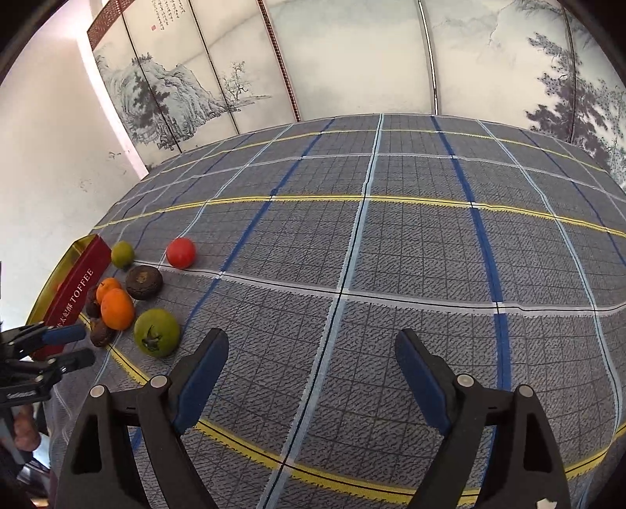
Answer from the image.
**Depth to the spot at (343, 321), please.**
From the lens, the spot at (343, 321) is about 138 mm away.

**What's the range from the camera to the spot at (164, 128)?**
The image puts the spot at (164, 128) at a depth of 1128 mm.

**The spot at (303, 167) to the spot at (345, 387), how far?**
A straight line from the spot at (303, 167) to the spot at (345, 387) would be 264 mm long.

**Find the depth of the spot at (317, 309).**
The image puts the spot at (317, 309) at a depth of 148 mm.

